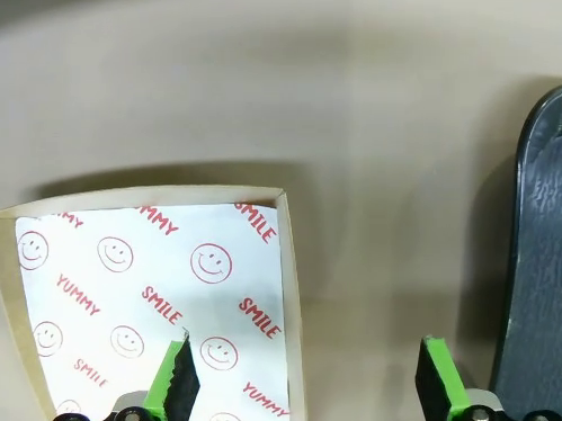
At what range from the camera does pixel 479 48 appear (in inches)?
5.55

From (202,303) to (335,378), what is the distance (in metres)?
0.070

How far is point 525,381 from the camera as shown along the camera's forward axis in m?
0.159

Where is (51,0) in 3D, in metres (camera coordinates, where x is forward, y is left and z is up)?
(0.154, 0.109, 0.101)

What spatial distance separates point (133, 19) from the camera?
153mm

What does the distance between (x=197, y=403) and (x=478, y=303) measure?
0.141 m

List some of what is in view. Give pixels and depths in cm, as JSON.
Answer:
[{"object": "empty box", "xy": [128, 284], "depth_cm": 17.2}]

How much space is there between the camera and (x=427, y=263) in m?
0.160

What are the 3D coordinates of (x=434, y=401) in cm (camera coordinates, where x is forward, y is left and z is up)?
(10.2, -4.4, -5.5)

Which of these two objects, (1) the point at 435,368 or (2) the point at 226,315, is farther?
(2) the point at 226,315

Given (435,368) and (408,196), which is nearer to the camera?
(435,368)

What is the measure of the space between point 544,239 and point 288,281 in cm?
11.1

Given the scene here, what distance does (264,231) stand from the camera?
16.1 centimetres

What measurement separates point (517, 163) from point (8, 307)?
0.219 meters

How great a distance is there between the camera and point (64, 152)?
16.7 centimetres

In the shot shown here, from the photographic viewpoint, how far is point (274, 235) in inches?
6.34

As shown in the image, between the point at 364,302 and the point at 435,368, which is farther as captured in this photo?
the point at 364,302

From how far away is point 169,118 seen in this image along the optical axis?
0.159 metres
